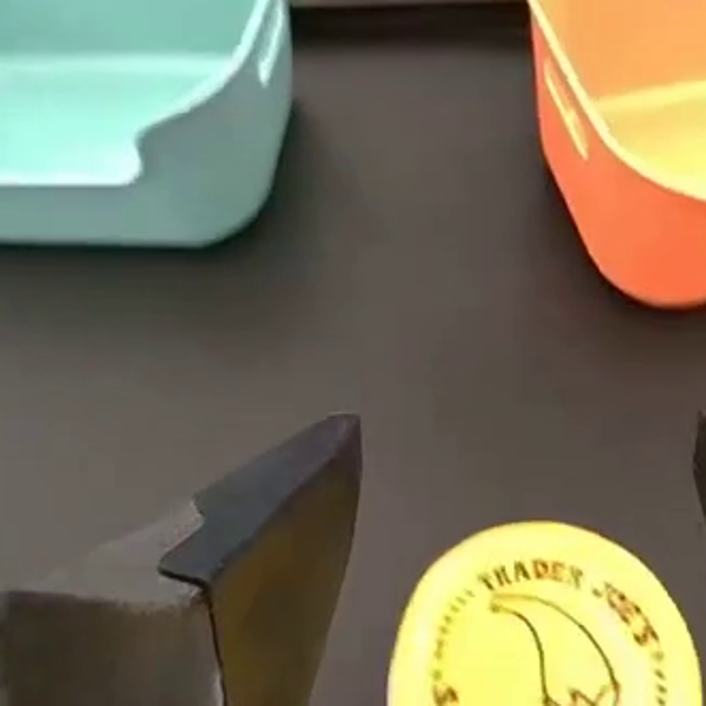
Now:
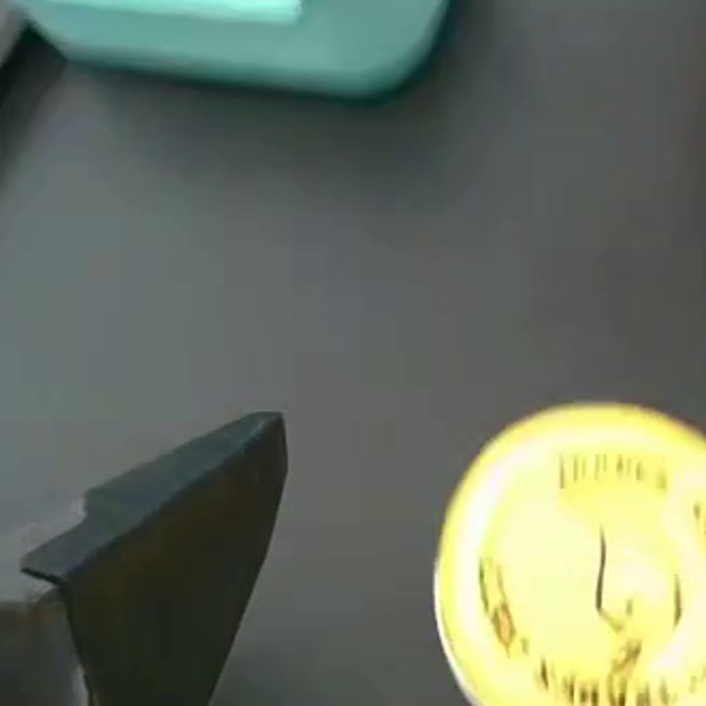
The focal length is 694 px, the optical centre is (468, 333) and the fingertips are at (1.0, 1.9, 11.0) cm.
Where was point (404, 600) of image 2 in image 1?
out of view
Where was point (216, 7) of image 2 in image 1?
[42, 179]
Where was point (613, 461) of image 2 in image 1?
[530, 565]
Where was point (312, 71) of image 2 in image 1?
[151, 227]
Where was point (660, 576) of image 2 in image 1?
[592, 659]
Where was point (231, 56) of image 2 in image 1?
[58, 223]
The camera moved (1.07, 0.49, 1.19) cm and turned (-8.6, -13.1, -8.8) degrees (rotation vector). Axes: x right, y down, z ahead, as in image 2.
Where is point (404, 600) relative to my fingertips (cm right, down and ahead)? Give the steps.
Match in image 1: out of view, so can't triangulate
Estimated depth ~ 19.8 cm
Right of the camera = (x - centre x) * depth / focal length = (404 - 468) * 19.8 / 694 = -1.8 cm
Down from the camera = (y - centre y) * depth / focal length = (600 - 333) * 19.8 / 694 = 7.6 cm
Offset = (right, down, depth) - fingertips = (-1.8, 7.6, 19.8) - (1.0, 1.9, 11.0) = (-2.8, 5.7, 8.8) cm
Would the fingertips close on that exact spot? no
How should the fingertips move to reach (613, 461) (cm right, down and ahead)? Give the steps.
Match in image 1: (530, 565)
Lens distortion: small
Corrected for the turn = (530, 565) rotated by (8.6, 13.1, 8.8) degrees = (661, 480)
Parallax in x = 661 - 613 = 48 px
Pixels from centre = 661 - 468 = 193 px
Depth = (focal length * move right - pixels from centre * move ahead) / parallax = (694 * 1.07 - 193 * 1.19) / 48 = (742.58 - 229.67) / 48 = 512.91 / 48 = 10.7 cm
Right of the camera = (x - centre x) * depth / focal length = (613 - 468) * 10.7 / 694 = 2.2 cm
Down from the camera = (y - centre y) * depth / focal length = (461 - 333) * 10.7 / 694 = 2.0 cm
Offset = (right, down, depth) - fingertips = (2.2, 2.0, 10.7) - (1.0, 1.9, 11.0) = (1.2, 0.1, -0.3) cm
Would the fingertips close on that exact spot? yes
